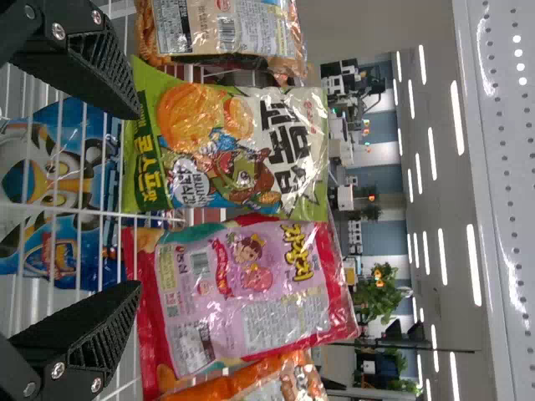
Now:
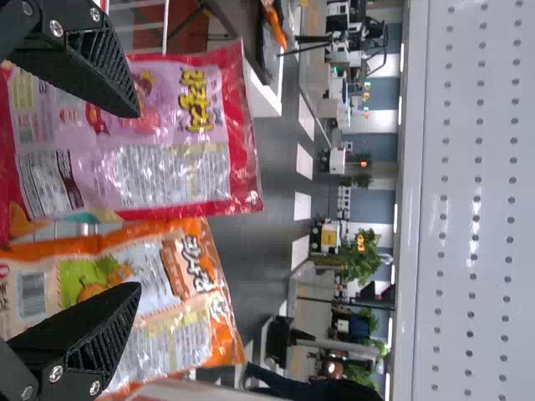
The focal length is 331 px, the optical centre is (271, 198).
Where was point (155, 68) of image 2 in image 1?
[261, 230]
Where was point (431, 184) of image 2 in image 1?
[514, 318]
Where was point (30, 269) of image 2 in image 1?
out of view
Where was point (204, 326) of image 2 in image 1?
out of view
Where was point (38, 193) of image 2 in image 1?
[184, 357]
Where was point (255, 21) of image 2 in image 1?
hidden
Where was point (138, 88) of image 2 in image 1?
[252, 251]
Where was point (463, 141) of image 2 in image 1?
out of view
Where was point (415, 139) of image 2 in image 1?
[492, 280]
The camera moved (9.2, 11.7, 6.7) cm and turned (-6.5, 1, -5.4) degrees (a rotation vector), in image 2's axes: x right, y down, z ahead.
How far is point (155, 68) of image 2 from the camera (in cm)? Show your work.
Same point in image 1: (261, 230)
Lens distortion: small
Without the rotation = (261, 230) rotated by (6.5, -1, 5.4) degrees = (254, 191)
Parallax in y = 191 - 68 = 123 px
Pixels from centre = 191 - 198 = -7 px
Depth = (focal length * move down - pixels from centre * move ahead) / parallax = (331 * 11.7 - (-7) * 6.7) / 123 = (3872.7 - (-46.9)) / 123 = 3919.6 / 123 = 31.9 cm
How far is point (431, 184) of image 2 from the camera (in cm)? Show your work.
Same point in image 1: (514, 318)
Lens distortion: small
Without the rotation = (514, 318) rotated by (6.5, -1, 5.4) degrees = (487, 297)
Parallax in y = 297 - 184 = 113 px
Pixels from centre = 297 - 198 = 99 px
Depth = (focal length * move down - pixels from centre * move ahead) / parallax = (331 * 11.7 - 99 * 6.7) / 113 = (3872.7 - 663.3) / 113 = 3209.4 / 113 = 28.4 cm
